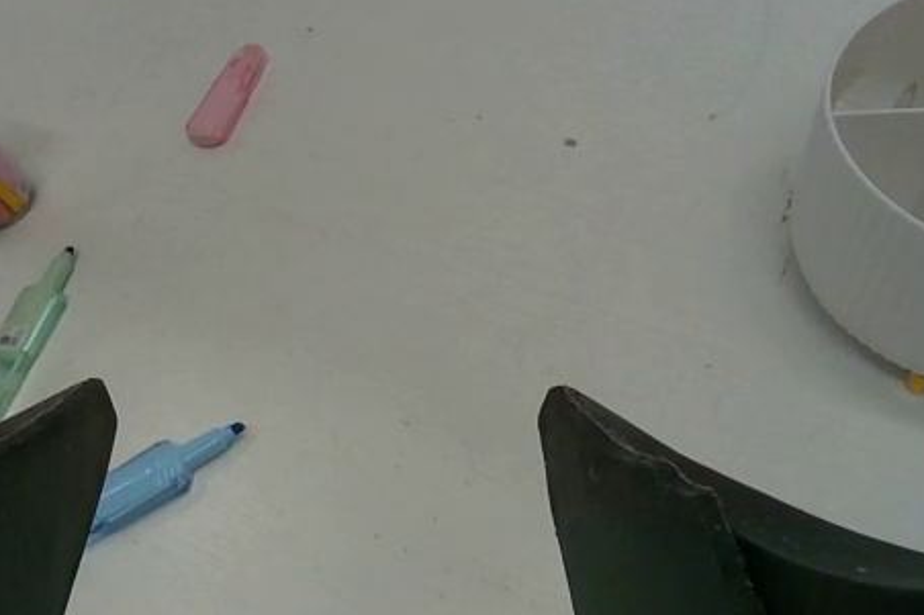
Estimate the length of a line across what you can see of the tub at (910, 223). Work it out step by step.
Actual size: about 14.0 cm
Opposite edges: (899, 3), (899, 366)
Size in the image = 366 - 3 = 363 px
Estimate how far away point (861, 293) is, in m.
0.297
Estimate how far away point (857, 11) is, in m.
0.432
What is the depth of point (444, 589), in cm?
31.7
